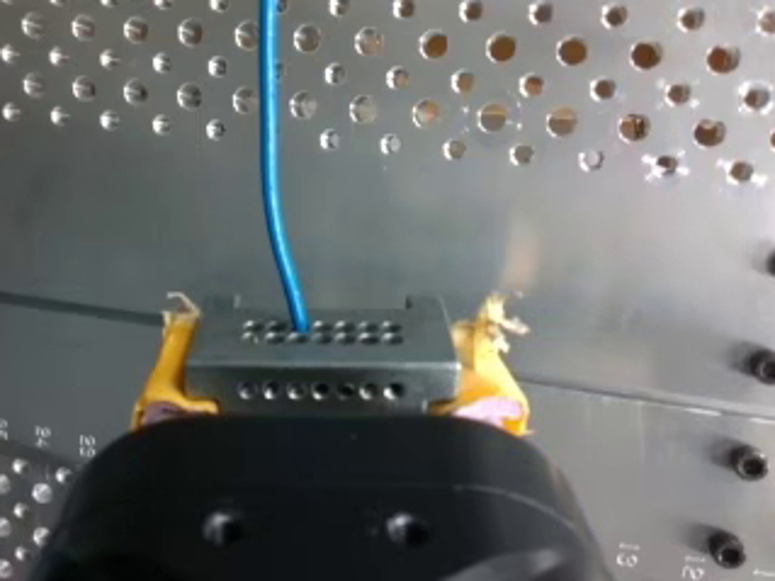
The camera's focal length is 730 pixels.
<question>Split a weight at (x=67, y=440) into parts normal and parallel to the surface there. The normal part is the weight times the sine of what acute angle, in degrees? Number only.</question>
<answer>90</answer>
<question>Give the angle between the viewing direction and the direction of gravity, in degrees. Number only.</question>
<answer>16</answer>
